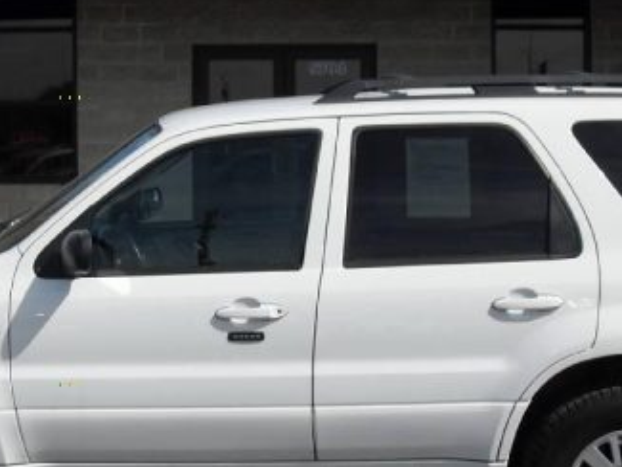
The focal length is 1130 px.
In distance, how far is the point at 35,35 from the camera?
12.8 meters

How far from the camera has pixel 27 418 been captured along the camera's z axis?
14.2ft

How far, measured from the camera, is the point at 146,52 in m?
12.6

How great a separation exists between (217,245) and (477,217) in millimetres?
1018

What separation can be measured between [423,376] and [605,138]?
119 centimetres

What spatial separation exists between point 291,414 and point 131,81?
351 inches

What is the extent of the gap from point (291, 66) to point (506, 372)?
8.75 meters

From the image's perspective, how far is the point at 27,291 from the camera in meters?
4.29

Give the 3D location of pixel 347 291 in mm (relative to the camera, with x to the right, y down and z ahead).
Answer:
(137, 219, 4280)

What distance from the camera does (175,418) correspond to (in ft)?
14.1

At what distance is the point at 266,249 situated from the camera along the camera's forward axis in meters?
4.37

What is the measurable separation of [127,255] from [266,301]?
58 centimetres

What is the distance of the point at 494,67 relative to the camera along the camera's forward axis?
41.9ft

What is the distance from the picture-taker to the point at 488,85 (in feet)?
15.4

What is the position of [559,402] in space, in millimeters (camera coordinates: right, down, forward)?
(955, 648, 4390)

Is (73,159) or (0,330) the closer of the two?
(0,330)

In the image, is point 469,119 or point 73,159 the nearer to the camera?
point 469,119

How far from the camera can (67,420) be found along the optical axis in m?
4.32

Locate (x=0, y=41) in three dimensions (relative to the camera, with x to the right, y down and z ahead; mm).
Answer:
(-3566, -2211, 12792)

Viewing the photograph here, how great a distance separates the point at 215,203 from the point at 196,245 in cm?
18

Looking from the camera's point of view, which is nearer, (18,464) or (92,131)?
(18,464)
